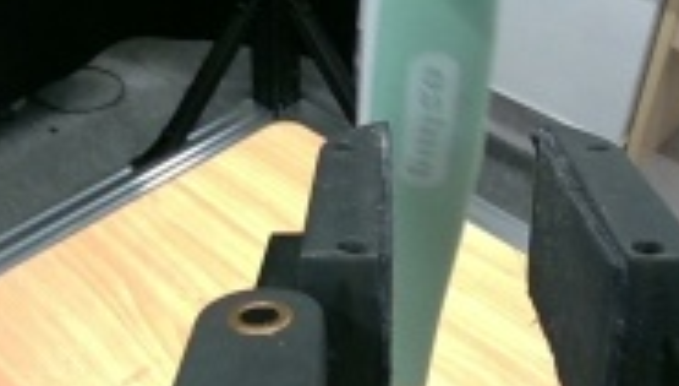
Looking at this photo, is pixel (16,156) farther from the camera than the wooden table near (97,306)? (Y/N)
Y
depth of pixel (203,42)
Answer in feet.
6.6
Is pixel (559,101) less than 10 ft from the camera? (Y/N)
Y
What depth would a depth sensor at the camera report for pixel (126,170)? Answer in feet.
5.3
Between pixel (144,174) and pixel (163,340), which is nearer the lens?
pixel (163,340)
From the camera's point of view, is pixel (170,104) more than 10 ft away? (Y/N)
N
